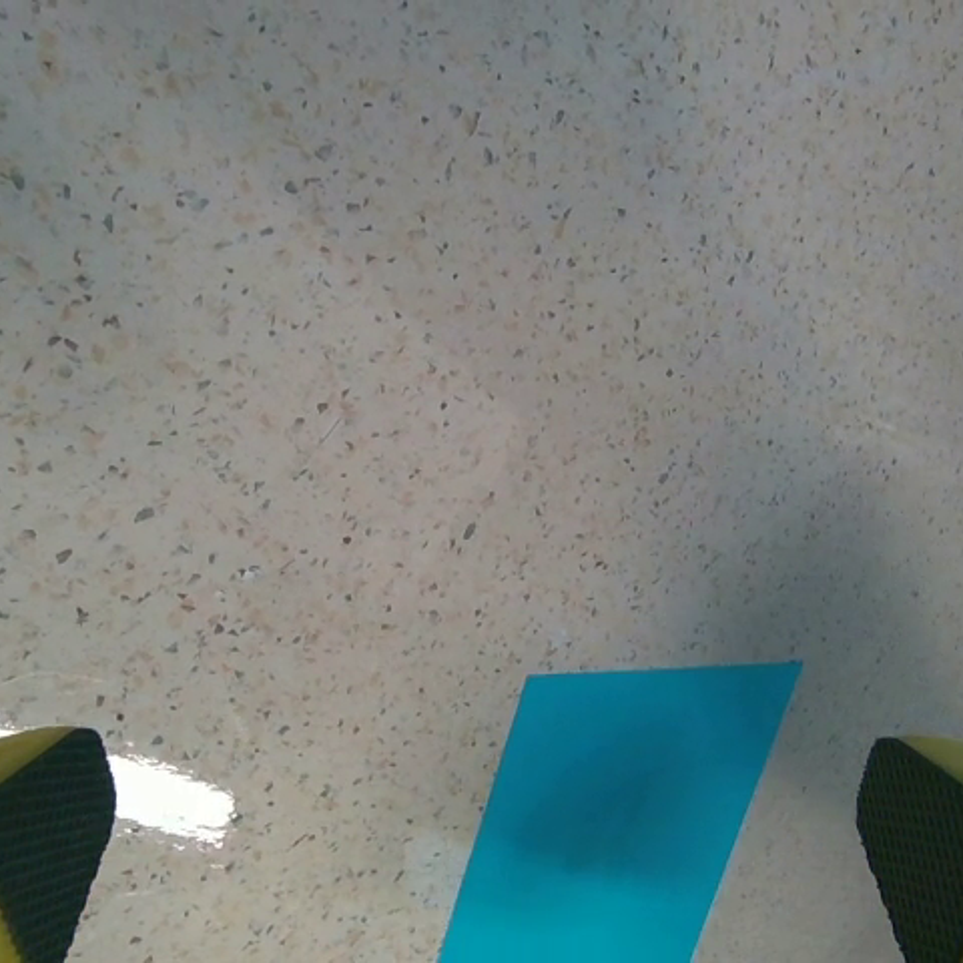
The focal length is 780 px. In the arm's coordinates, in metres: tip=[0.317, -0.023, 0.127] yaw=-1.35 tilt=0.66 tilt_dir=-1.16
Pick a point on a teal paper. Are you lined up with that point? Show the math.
Teal paper: at (626, 777)
Going straight down, the gripper lands at: (181, 487)
Gap right in the image ≈ 0.162 m
Gap up in the image ≈ -0.168 m
Image right, in the arm's axes = (cos(yaw), sin(yaw)) = (cos(-1.35), sin(-1.35)) = (0.219, -0.976)
Image up, in the arm's axes = (-sin(yaw), cos(yaw)) = (0.976, 0.219)
Move = gap right · image right + gap up · image up = 0.162 · (0.219, -0.976) + (-0.168) · (0.976, 0.219) = (-0.128, -0.195) m
Goal = tip + move = (0.317, -0.023) + (-0.128, -0.195) = (0.189, -0.218) m
Length of the move = √((-0.128)² + (-0.195)²) = 0.233 m
Lined up (within 0.02 m)? 0.233 ≥ 0.02, so no
